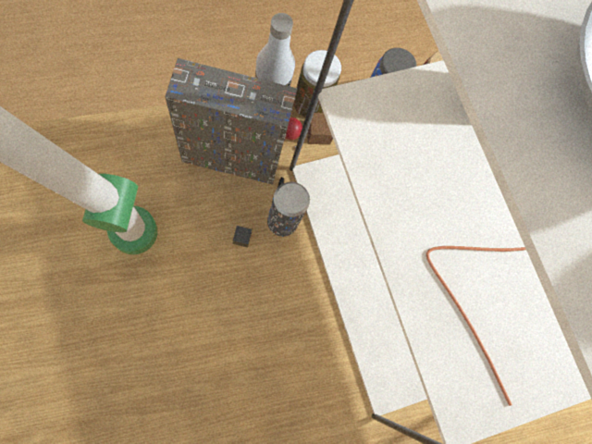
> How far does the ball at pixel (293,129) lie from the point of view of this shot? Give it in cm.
81.8 cm
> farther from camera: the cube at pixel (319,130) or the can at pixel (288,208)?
The cube
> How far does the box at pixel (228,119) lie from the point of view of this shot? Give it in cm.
62.7 cm
